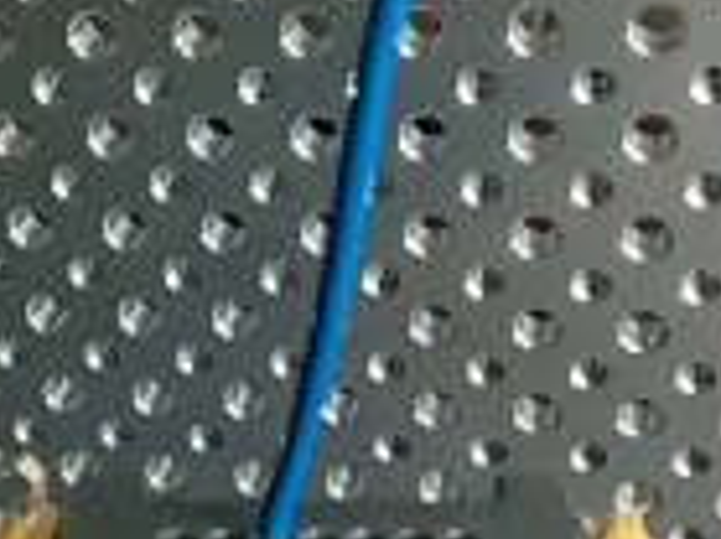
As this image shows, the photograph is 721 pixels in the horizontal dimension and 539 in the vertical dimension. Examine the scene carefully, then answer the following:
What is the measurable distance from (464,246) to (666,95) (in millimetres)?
47

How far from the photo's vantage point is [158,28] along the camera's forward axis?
283mm

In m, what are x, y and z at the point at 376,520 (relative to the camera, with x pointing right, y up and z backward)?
(0.001, -0.020, -0.123)

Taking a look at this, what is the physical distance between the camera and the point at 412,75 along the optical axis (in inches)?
11.01

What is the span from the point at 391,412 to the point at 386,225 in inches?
1.70

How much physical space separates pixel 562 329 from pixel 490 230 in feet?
0.082

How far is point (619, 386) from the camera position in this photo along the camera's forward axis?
1.002ft

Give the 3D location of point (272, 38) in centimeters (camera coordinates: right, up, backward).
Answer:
(-1.6, 4.1, -28.0)

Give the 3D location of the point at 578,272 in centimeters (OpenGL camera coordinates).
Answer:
(4.1, -0.1, -29.4)

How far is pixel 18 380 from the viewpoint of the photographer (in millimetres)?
329

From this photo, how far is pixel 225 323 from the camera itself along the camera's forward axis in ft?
1.035

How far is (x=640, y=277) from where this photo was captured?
29.2 cm

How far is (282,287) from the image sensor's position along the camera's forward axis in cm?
30.9

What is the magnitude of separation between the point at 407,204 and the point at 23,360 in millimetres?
94

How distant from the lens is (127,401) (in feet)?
1.072

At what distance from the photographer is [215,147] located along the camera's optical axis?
0.296 metres

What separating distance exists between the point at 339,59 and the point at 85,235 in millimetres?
65

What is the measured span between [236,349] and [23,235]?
0.159ft
